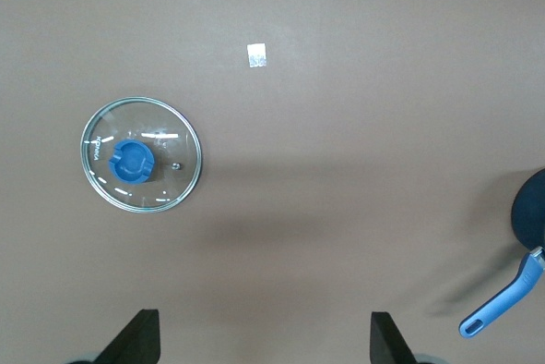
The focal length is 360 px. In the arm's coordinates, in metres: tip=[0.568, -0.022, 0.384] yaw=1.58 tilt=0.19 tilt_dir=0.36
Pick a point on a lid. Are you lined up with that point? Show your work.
Lid: pixel (140, 148)
Going straight down, the gripper lands at: (265, 155)
Error right in the picture ≈ -0.176 m
Error up in the picture ≈ 0.023 m
Picture right, in the arm's axes = (cos(yaw), sin(yaw)) = (cos(1.58), sin(1.58)) = (-0.009, 1.000)
Picture up, in the arm's axes = (-sin(yaw), cos(yaw)) = (-1.000, -0.009)
Move = error right × picture right + error up × picture up = -0.176 × (-0.009, 1.000) + 0.023 × (-1.000, -0.009) = (-0.021, -0.176) m
Goal = tip + move = (0.568, -0.022) + (-0.021, -0.176) = (0.547, -0.198) m
Distance to move = √((-0.021)² + (-0.176)²) = 0.177 m
Lined up (within 0.02 m)? 0.177 ≥ 0.02, so no
